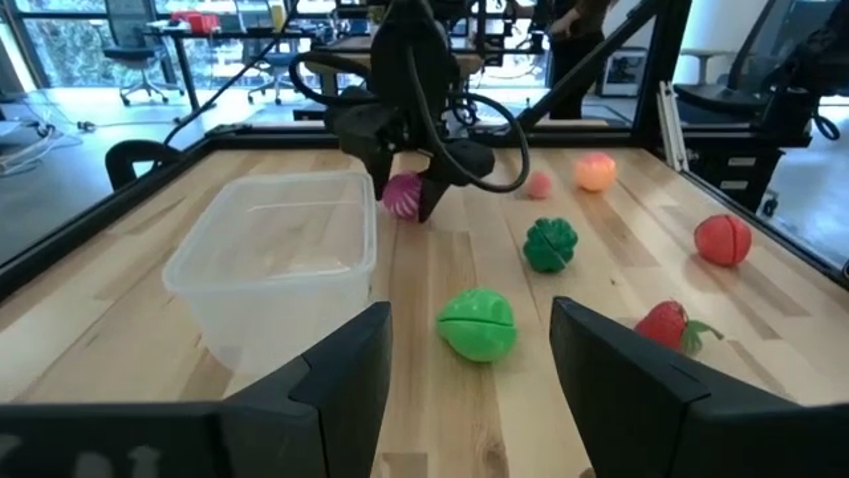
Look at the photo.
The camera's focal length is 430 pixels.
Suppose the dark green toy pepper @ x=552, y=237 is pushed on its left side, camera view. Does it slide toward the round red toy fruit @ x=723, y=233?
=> yes
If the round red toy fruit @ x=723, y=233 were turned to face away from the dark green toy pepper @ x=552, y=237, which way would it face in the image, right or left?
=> right
